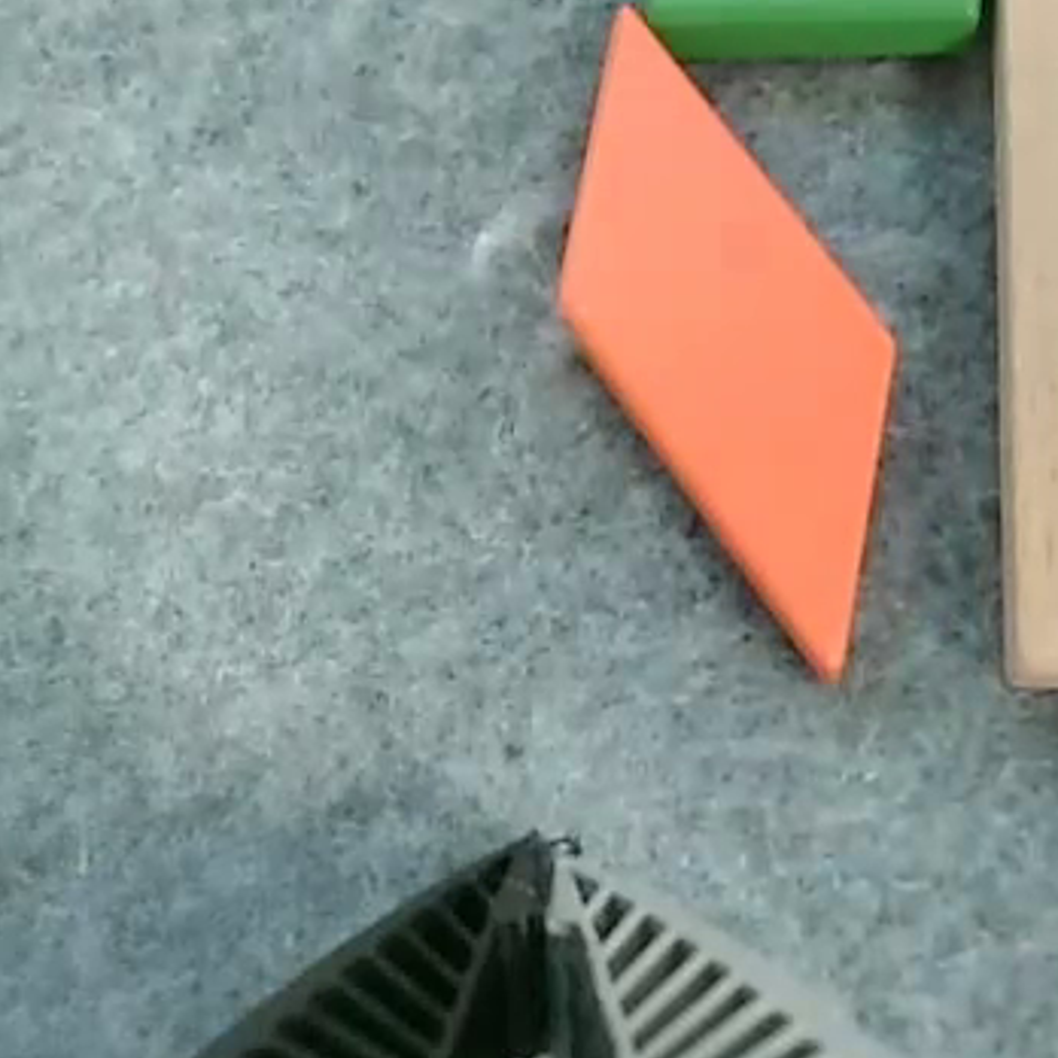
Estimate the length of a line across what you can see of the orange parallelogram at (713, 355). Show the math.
Actual size ≈ 2.5 cm
Endpoints: (631, 416), (837, 266)
Apparent size = √((837 - 631)² + (416 - 266)²) = 255 px
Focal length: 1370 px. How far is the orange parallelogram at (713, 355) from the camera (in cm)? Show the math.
Distance from the camera = focal length · actual size / apparent size = 1370 · 2.5 / 255 = 13.4 cm
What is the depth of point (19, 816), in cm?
15.0
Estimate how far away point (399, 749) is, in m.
0.145
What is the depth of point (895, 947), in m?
0.133
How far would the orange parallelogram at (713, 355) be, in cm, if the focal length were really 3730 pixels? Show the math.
Distance from the camera = focal length · actual size / apparent size = 3730 · 2.5 / 255 = 36.6 cm
